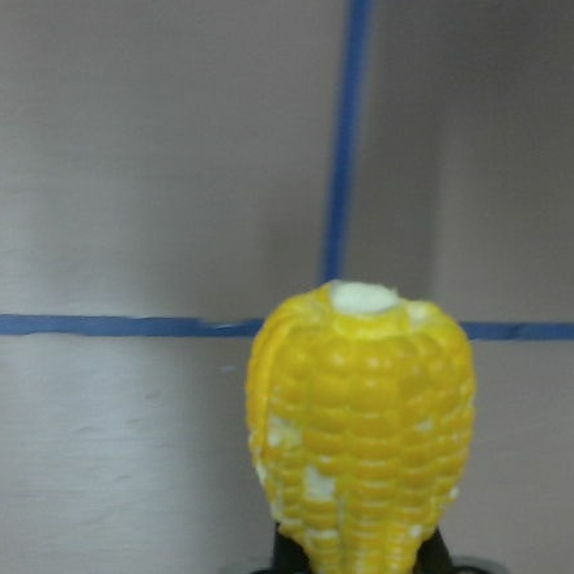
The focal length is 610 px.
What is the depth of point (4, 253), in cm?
28.7
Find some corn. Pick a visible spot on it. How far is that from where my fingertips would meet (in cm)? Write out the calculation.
Where the fingertips would meet: pixel (349, 533), depth ≈ 16.0 cm
Corn: pixel (361, 371), depth ≈ 11.2 cm
Ahead = object depth - fingertip depth = 11.2 - 16.0 = -4.8 cm
Right of the fingertips ≈ -0.2 cm
Down from the fingertips ≈ -4.7 cm
Total distance = sqrt(ahead^2 + right^2 + down^2) = sqrt((-4.8)^2 + (-0.2)^2 + (-4.7)^2) = 6.7 cm
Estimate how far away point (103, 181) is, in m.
0.283
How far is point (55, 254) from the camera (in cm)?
29.0
